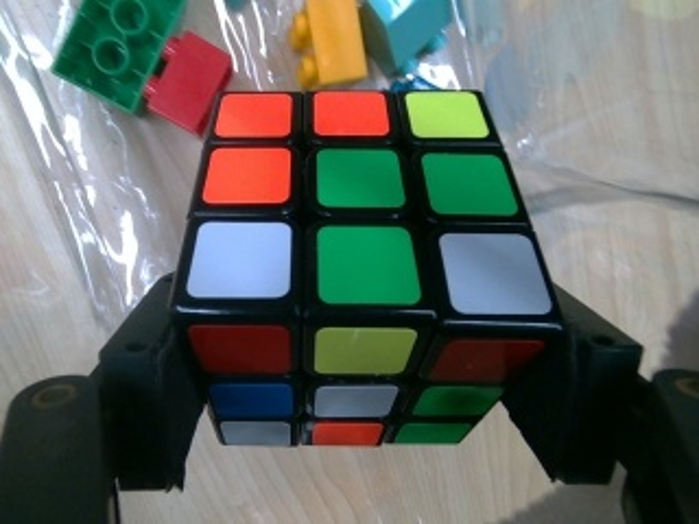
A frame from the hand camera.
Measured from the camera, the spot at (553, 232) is 25.1 centimeters away.
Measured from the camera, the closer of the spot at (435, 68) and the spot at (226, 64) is the spot at (226, 64).
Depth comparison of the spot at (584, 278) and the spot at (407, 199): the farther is the spot at (584, 278).
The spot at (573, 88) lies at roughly 23.8 centimeters from the camera.
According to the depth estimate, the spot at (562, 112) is 23.9 centimeters from the camera.
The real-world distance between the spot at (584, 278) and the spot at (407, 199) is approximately 21.2 centimeters.
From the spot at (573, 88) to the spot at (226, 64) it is 16.7 centimeters.
